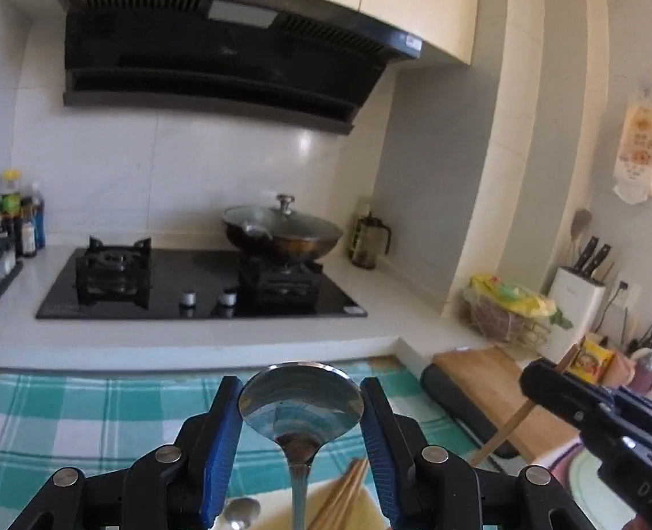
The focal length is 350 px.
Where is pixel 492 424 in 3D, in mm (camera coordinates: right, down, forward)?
(294, 267, 520)

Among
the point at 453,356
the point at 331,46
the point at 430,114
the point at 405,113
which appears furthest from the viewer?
the point at 405,113

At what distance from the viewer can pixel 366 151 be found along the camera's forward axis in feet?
4.051

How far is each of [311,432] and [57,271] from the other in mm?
904

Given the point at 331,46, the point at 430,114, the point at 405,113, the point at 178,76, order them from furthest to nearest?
the point at 405,113 > the point at 430,114 > the point at 331,46 > the point at 178,76

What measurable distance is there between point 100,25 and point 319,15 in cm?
52.2

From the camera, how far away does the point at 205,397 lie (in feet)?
1.759

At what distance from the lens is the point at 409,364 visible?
0.740 m

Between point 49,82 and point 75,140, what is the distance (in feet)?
0.724

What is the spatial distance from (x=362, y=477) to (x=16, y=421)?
1.669 ft

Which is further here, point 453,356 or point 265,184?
point 265,184

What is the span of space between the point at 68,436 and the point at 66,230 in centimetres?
75.3

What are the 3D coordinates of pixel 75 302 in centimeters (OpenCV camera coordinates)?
(-51.4, 6.7, 59.5)

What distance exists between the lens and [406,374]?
0.738 metres

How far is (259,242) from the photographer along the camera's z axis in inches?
30.96

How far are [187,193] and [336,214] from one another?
52.8 centimetres

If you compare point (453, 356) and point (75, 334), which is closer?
point (75, 334)

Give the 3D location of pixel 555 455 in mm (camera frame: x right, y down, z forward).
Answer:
(399, 306, 444)

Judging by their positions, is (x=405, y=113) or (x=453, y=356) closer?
(x=453, y=356)

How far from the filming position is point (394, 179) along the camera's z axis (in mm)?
1189

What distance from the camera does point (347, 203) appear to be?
4.188 feet

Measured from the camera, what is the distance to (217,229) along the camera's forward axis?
3.629ft

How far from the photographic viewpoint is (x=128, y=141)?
34.76 inches
